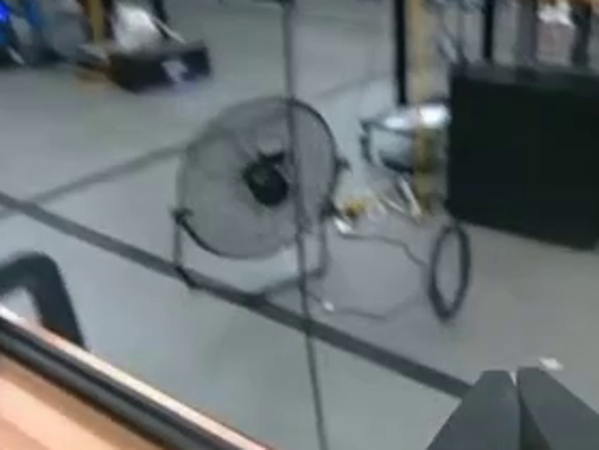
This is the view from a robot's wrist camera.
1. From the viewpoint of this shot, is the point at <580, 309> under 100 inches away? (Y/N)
Y.
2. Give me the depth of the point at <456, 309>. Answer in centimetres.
Somewhere near 201.0 centimetres.
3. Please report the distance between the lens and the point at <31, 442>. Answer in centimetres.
Roughly 53.3 centimetres from the viewpoint.
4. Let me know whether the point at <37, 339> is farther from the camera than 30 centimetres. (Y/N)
Y.
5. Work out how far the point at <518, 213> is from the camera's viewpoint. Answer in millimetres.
Roughly 2430 millimetres from the viewpoint.
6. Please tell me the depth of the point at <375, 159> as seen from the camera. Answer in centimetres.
Depth: 319.1 centimetres.
